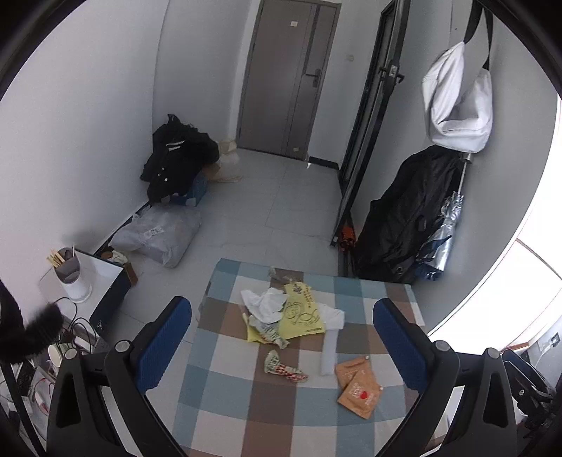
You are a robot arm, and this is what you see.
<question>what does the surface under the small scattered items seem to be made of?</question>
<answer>it looks like wooden planks, or something with a wood-plank pattern.</answer>
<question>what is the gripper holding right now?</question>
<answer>nothing, it looks empty</answer>
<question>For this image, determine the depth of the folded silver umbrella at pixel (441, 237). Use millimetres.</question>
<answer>396 millimetres.</answer>
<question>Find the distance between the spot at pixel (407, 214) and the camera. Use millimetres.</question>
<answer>451 millimetres.</answer>
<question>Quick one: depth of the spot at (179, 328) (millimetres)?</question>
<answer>89 millimetres.</answer>
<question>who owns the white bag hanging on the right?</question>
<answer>i can't tell who owns it from the photo.</answer>
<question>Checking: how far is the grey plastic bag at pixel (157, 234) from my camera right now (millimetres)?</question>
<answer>868 millimetres.</answer>
